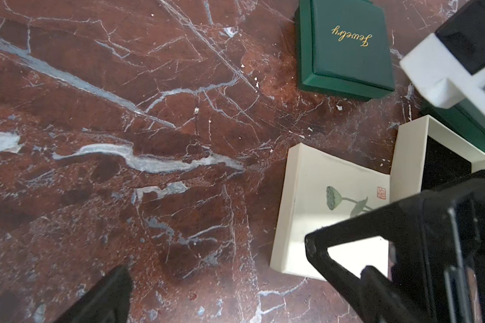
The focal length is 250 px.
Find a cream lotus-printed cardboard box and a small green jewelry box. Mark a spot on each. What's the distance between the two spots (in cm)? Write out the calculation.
Cream lotus-printed cardboard box: pixel (333, 189), depth ~ 19.0 cm
Small green jewelry box: pixel (342, 50), depth ~ 21.3 cm
Difference in the image plane ~ 10.9 cm
Depth difference = 21.3 - 19.0 = 2.3 cm
Total distance = sqrt(difference in the image plane**2 + depth difference**2) = sqrt(10.9**2 + 2.3**2) = 11.1 cm
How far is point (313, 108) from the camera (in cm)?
23.2
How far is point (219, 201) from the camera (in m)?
0.183
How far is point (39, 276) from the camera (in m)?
0.141
